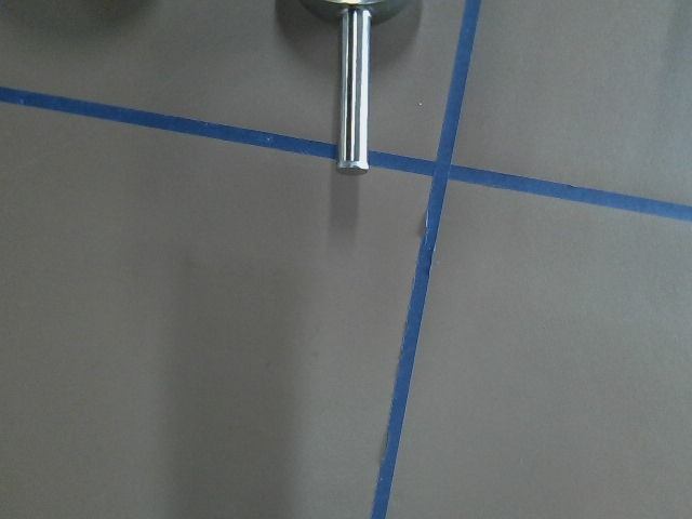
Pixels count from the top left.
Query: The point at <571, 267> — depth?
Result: roughly 33.7 centimetres
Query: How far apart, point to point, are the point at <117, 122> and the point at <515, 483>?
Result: roughly 36.6 centimetres
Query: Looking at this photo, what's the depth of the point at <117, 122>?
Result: roughly 33.7 centimetres
